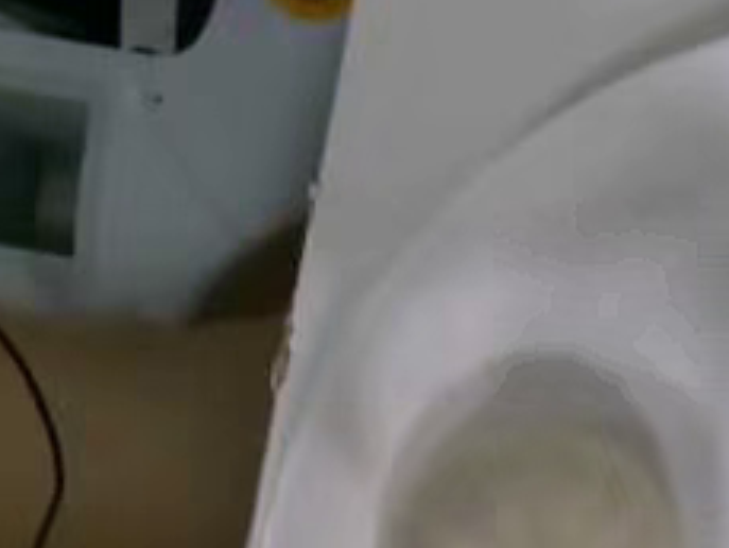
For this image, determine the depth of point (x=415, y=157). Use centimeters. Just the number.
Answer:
29.4
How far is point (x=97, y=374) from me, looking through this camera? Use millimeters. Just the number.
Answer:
1126
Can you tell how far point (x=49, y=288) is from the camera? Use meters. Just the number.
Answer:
0.907
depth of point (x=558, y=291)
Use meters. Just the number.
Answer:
0.270
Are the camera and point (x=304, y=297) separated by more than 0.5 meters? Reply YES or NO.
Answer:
NO
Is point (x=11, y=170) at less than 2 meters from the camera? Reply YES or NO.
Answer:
YES
